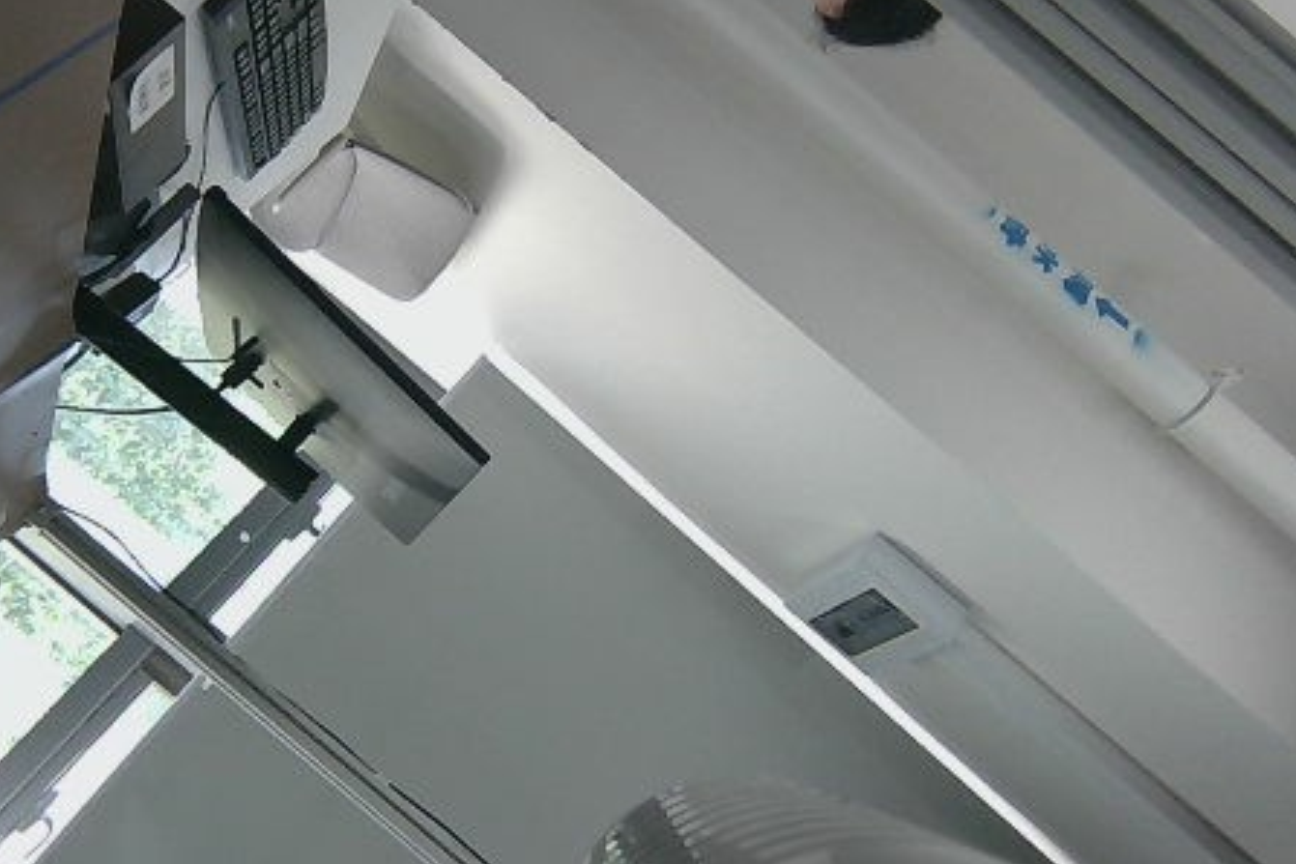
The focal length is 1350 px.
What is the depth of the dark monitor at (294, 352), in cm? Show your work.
Real size: about 31.1 cm
Edges: (198, 260), (447, 499)
Apparent size = sqrt((447 - 198)^2 + (499 - 260)^2) = 345 px
Distance from the camera = focal length * real size / apparent size = 1350 * 31.1 / 345 = 121.7 cm
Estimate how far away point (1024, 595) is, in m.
2.533
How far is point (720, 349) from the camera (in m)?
2.560
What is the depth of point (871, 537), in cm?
265.8
